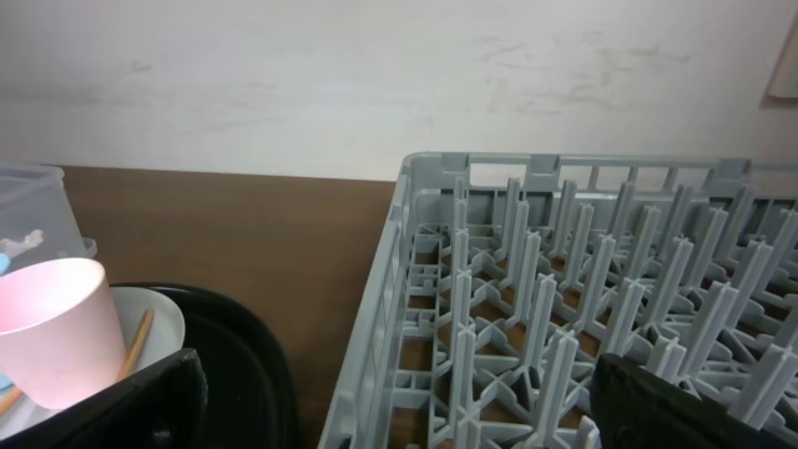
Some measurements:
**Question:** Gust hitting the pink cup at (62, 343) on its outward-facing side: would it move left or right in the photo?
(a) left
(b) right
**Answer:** b

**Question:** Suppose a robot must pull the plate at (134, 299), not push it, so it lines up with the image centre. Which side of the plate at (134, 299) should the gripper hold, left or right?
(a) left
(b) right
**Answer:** b

